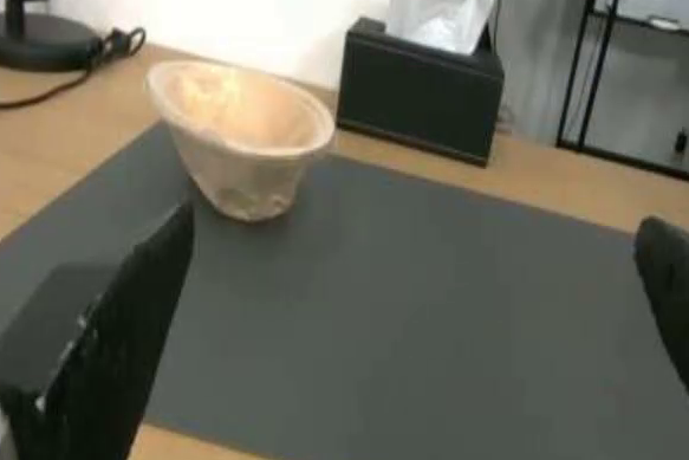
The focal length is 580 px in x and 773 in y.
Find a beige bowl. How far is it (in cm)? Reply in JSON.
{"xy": [277, 124], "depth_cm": 54.8}
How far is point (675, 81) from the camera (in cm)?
291.1
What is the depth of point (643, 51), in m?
2.897
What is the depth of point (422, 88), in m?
0.701
